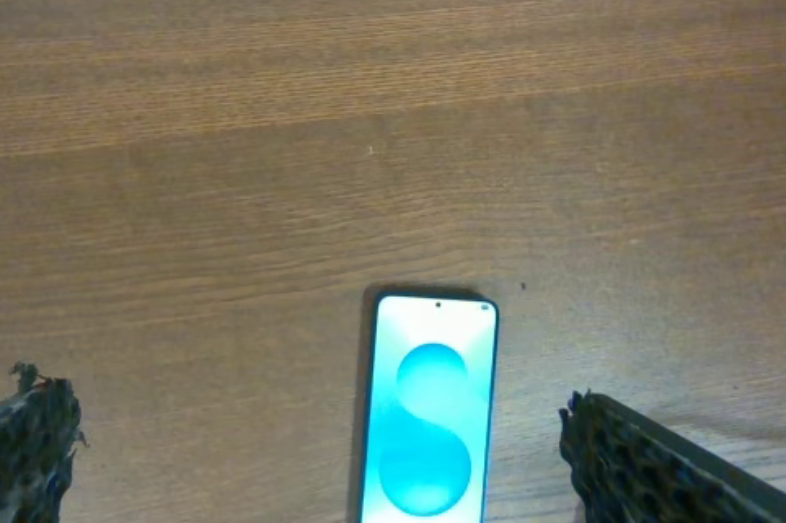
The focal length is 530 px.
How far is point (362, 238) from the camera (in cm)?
32.4
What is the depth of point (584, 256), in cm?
34.0
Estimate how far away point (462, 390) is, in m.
0.319
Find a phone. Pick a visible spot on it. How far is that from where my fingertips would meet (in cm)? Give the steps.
Where the fingertips would meet: at (326, 417), depth ~ 9.5 cm
Phone: at (434, 338), depth ~ 31.8 cm
Forward = object depth - fingertip depth = 31.8 - 9.5 = 22.3 cm
Right of the fingertips ~ 6.3 cm
Down from the fingertips ~ 3.1 cm
Distance = sqrt(forward**2 + right**2 + down**2) = sqrt(22.3**2 + 6.3**2 + 3.1**2) = 23.4 cm
